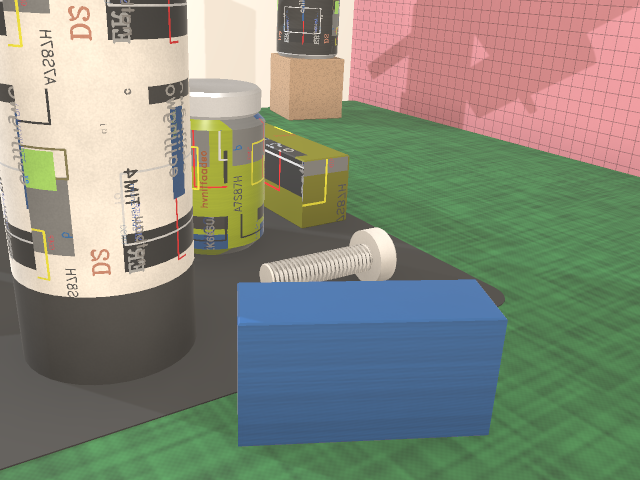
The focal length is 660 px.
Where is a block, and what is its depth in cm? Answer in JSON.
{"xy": [365, 360], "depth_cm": 23.1}
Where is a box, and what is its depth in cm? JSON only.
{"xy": [306, 87], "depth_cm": 77.9}
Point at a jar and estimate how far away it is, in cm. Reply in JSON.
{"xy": [226, 164], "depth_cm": 37.4}
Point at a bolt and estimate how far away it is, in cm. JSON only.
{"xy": [356, 258], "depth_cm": 35.6}
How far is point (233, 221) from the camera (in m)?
0.39
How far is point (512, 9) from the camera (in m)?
0.69
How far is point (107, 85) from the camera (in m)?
0.23
